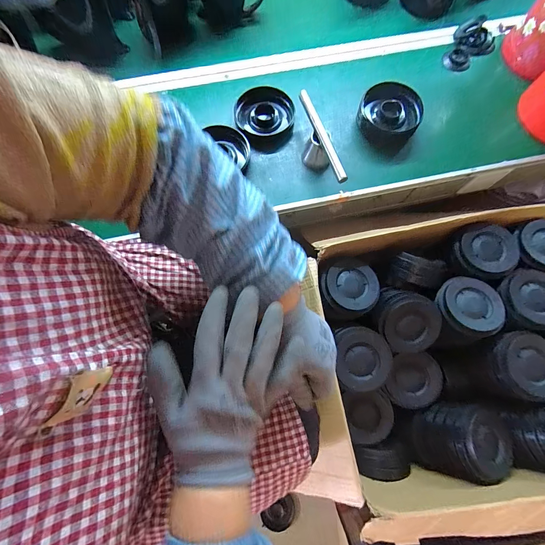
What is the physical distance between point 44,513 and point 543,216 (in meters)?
0.871

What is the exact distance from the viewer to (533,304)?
556 millimetres

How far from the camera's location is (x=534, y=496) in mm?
446

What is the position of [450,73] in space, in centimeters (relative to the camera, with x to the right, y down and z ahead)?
(41.3, -46.2, 65.6)

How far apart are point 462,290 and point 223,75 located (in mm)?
685

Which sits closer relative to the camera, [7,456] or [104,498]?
[7,456]

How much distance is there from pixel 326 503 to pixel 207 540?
1.108m

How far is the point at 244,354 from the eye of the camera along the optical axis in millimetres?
240

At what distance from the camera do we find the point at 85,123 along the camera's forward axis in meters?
0.185

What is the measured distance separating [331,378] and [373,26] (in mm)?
864

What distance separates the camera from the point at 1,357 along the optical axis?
0.472 feet

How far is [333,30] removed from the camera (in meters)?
0.741

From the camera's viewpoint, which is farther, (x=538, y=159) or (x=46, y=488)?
(x=538, y=159)

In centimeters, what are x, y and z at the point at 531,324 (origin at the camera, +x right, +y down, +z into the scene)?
(50.2, 10.0, 54.6)

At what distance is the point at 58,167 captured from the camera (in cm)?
17.9

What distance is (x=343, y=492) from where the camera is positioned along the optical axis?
458mm

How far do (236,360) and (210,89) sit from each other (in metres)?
0.625

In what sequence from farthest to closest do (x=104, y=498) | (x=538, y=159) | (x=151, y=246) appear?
(x=538, y=159)
(x=151, y=246)
(x=104, y=498)

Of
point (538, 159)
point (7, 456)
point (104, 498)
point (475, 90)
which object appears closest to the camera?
point (7, 456)

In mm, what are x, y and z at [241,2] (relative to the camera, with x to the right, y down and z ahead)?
(-73, -630, 659)

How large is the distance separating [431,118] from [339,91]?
0.224 metres

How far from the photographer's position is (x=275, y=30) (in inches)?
29.10

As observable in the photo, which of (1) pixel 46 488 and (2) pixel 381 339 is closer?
(1) pixel 46 488
